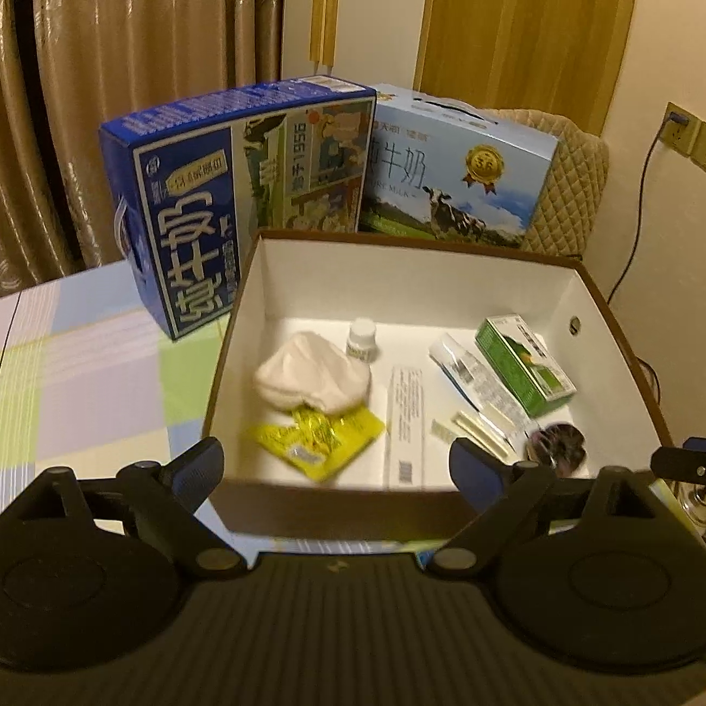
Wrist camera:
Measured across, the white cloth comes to 0.082 m.
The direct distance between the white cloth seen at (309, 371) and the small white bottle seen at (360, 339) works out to 0.069 m.
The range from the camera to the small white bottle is 0.380 m.
